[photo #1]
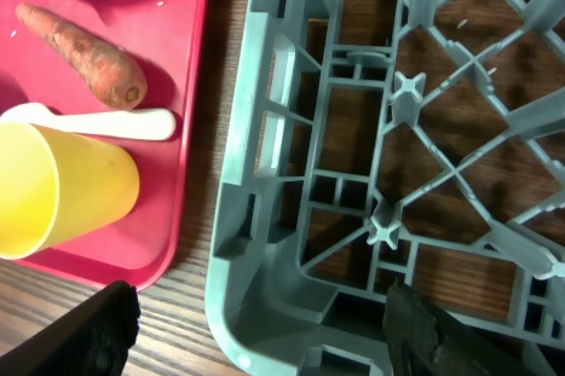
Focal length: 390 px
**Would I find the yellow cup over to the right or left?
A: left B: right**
A

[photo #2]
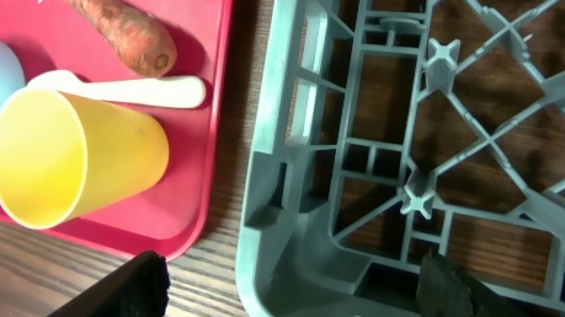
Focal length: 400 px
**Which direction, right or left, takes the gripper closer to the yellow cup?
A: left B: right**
A

